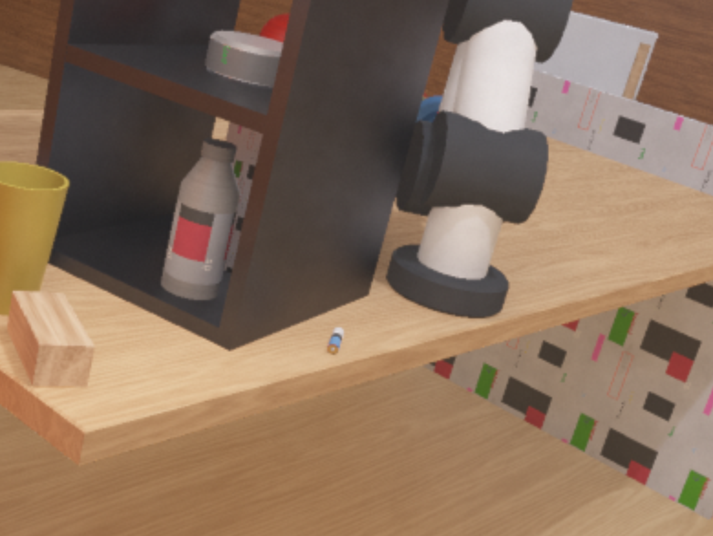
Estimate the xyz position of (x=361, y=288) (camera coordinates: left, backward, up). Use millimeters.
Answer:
(-4, -1144, -21)

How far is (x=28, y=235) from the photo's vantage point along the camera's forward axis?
0.87 meters

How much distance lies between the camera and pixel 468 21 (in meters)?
1.17

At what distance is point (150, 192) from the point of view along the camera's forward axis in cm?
116.4

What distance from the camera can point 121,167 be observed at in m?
1.10

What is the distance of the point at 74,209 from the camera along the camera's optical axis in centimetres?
106.1

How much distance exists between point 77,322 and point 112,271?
179mm

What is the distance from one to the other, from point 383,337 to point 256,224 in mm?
216

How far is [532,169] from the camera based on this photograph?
1149 mm

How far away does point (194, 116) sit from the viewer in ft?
3.89

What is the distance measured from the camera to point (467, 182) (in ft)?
3.75

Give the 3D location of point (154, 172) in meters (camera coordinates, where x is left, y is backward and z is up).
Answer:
(0.212, -1.157, 0.100)

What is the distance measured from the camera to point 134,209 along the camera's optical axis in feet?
3.77

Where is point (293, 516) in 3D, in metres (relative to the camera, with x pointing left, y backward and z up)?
(0.108, -1.894, -0.428)
